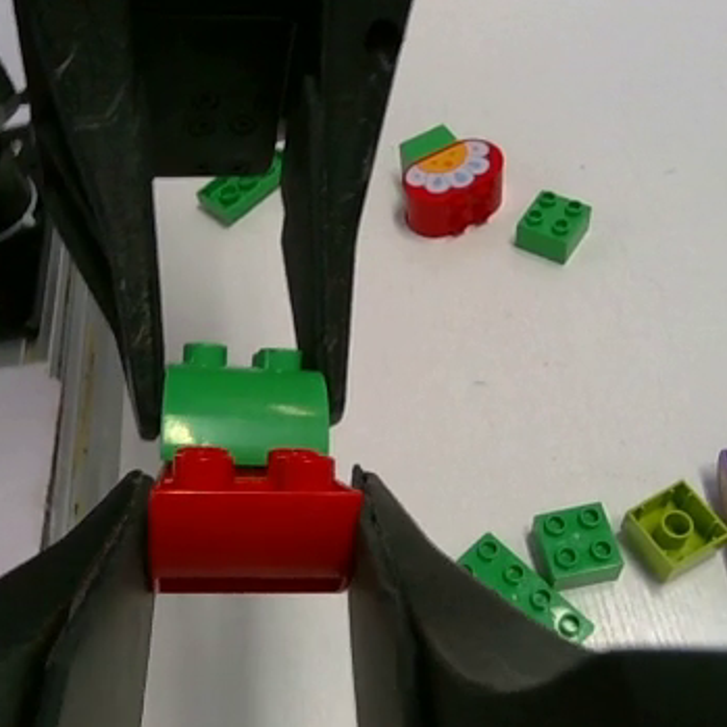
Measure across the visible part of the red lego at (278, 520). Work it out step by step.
Actual size ≈ 3.0 cm
Endpoints: (148, 520), (357, 520)
Apparent size = 357 − 148 = 209 px
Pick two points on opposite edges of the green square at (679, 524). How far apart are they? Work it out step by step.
Actual size ≈ 3.8 cm
Endpoints: (640, 558), (704, 504)
Apparent size = √((704 − 640)² + (558 − 504)²) = 84 px
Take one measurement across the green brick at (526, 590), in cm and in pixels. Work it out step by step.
Actual size ≈ 6.2 cm
Endpoints: (472, 547), (584, 636)
Apparent size = √((584 − 472)² + (636 − 547)²) = 143 px
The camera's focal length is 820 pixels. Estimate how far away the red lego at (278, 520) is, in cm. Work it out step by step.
Distance = focal length × actual size ÷ apparent size = 820 × 3.0 ÷ 209 = 11.8 cm
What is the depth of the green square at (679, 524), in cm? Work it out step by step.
Distance = focal length × actual size ÷ apparent size = 820 × 3.8 ÷ 84 = 37.1 cm
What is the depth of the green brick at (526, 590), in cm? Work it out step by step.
Distance = focal length × actual size ÷ apparent size = 820 × 6.2 ÷ 143 = 35.6 cm
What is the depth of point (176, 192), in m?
0.566
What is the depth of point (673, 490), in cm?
37.4
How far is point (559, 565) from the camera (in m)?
0.363
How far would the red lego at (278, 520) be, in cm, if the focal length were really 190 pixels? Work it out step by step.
Distance = focal length × actual size ÷ apparent size = 190 × 3.0 ÷ 209 = 2.7 cm
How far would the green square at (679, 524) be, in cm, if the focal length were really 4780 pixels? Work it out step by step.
Distance = focal length × actual size ÷ apparent size = 4780 × 3.8 ÷ 84 = 216.2 cm
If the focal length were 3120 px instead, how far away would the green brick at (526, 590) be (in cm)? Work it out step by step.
Distance = focal length × actual size ÷ apparent size = 3120 × 6.2 ÷ 143 = 135.3 cm
